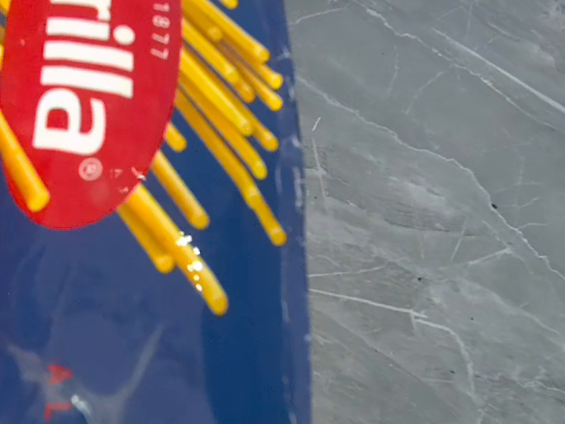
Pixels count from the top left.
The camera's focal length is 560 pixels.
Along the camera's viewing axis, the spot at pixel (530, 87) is 44.8 cm out.
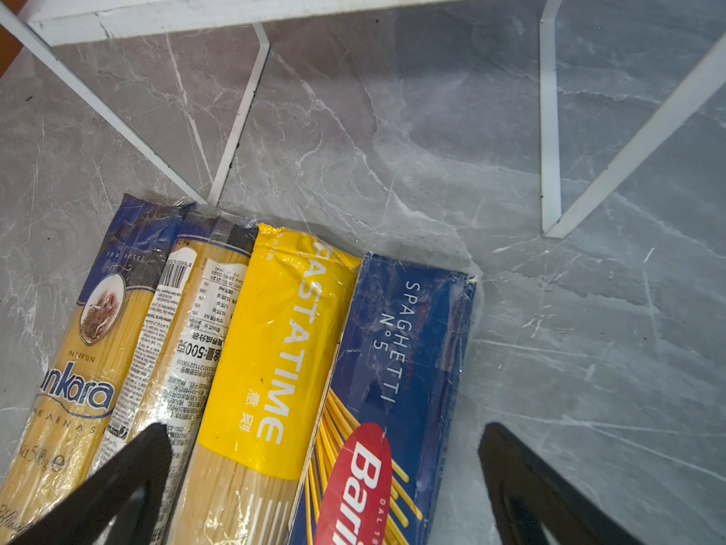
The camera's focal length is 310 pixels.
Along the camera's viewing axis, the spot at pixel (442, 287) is 19.6 cm out.
